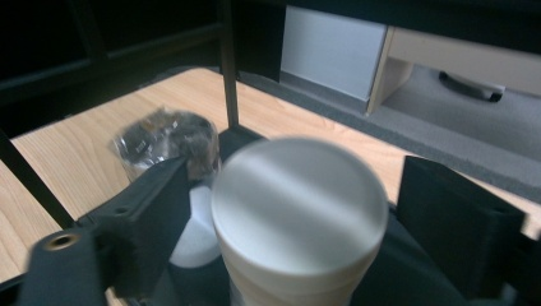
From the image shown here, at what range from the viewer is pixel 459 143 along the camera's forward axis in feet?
4.675

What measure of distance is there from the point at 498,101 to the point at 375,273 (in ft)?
6.843

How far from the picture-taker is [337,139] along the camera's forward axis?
39.2 centimetres

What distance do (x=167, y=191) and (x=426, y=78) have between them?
233.7cm

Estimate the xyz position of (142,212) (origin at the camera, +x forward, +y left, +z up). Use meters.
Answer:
(0.066, 0.030, -0.014)

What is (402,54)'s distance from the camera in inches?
52.69

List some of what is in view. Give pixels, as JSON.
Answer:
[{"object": "white-lidded jar", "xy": [300, 198]}]

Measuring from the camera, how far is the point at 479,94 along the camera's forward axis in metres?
1.819

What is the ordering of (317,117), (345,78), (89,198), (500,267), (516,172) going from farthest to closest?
(345,78)
(516,172)
(317,117)
(89,198)
(500,267)

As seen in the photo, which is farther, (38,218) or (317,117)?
(317,117)

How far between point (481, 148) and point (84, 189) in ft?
5.468

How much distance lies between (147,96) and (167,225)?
18.66 inches

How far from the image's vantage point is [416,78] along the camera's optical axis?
202.2cm

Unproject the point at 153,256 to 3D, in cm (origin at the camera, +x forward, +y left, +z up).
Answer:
(7.3, 3.1, -2.7)

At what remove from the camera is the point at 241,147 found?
0.358 m

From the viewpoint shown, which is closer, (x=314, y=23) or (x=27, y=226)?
(x=27, y=226)

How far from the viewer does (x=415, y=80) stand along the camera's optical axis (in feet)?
6.517

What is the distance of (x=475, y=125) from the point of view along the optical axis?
60.76 inches
